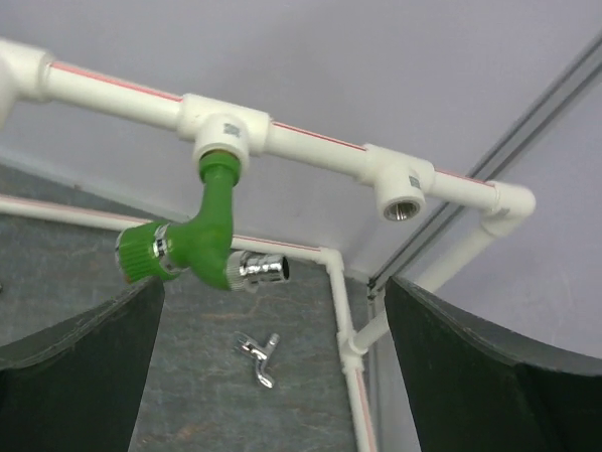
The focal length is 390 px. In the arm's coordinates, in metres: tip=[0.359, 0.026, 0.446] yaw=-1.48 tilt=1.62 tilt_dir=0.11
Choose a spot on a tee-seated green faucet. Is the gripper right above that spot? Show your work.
Tee-seated green faucet: pixel (160, 249)
Going straight down, the gripper lands: below the picture
Gap right in the picture ≈ -0.046 m
Gap up in the picture ≈ 0.053 m
Picture right, in the arm's axes = (cos(yaw), sin(yaw)) = (cos(-1.48), sin(-1.48)) = (0.091, -0.996)
Picture up, in the arm's axes = (-sin(yaw), cos(yaw)) = (0.996, 0.091)
Move = gap right · picture right + gap up · picture up = -0.046 · (0.091, -0.996) + 0.053 · (0.996, 0.091) = (0.049, 0.051) m
New position = tip + move = (0.359, 0.026) + (0.049, 0.051) = (0.408, 0.077) m
Distance to move = √(0.049² + 0.051²) = 0.071 m
Lined up (within 0.02 m)? 0.071 ≥ 0.02, so no
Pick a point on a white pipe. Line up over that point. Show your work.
White pipe: pixel (82, 88)
Going straight down, the gripper lands: below the picture
Gap right in the picture ≈ -0.117 m
Gap up in the picture ≈ 0.150 m
Picture right, in the arm's axes = (cos(yaw), sin(yaw)) = (cos(-1.48), sin(-1.48)) = (0.091, -0.996)
Picture up, in the arm's axes = (-sin(yaw), cos(yaw)) = (0.996, 0.091)
Move = gap right · picture right + gap up · picture up = -0.117 · (0.091, -0.996) + 0.150 · (0.996, 0.091) = (0.139, 0.130) m
New position = tip + move = (0.359, 0.026) + (0.139, 0.130) = (0.498, 0.156) m
Distance to move = √(0.139² + 0.130²) = 0.190 m
Lined up before moving (within 0.02 m)? 0.190 ≥ 0.02, so no
